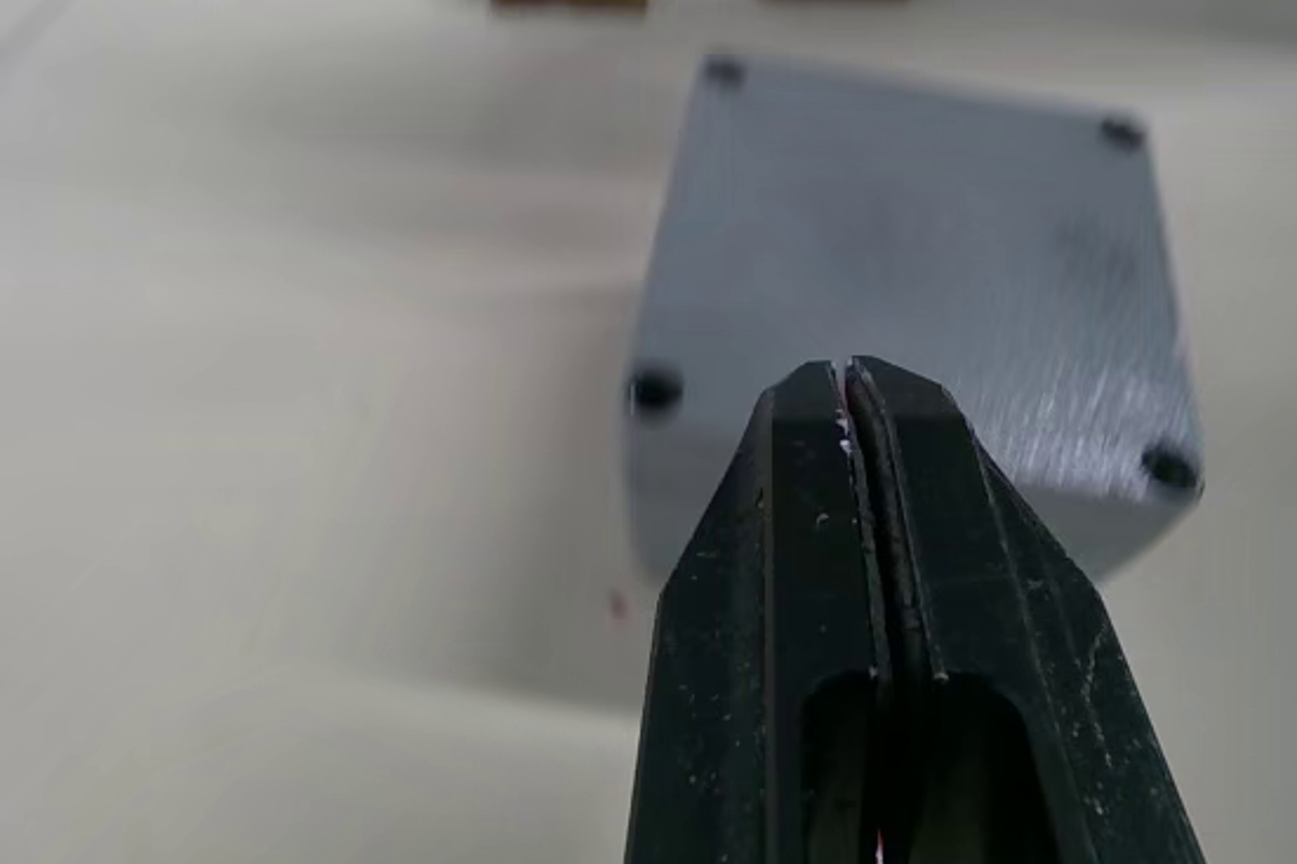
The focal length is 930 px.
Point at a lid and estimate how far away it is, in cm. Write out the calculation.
Location: (921, 257)
Opposite edges: (639, 317), (1180, 320)
Apparent span = sqrt((1180 - 639)^2 + (320 - 317)^2) = 541 px
Physical span ≈ 7.8 cm
Distance from the camera = focal length * physical span / apparent span = 930 * 7.8 / 541 = 13.4 cm
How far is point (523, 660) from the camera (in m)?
0.149
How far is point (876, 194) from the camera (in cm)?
14.3
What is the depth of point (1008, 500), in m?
0.069
